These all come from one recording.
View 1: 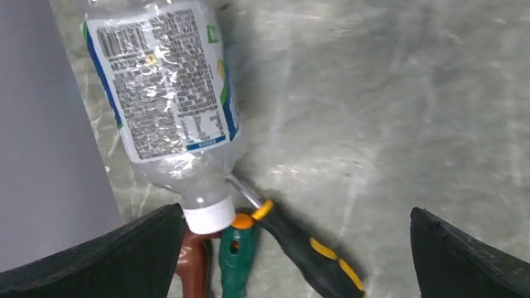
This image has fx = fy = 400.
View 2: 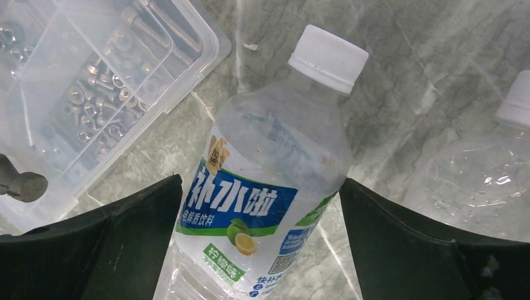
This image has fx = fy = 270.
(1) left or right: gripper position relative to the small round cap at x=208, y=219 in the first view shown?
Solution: right
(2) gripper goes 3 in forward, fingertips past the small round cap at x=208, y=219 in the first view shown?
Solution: yes
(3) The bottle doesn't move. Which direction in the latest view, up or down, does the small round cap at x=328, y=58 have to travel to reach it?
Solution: down
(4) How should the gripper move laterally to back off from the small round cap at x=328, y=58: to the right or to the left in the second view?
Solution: left
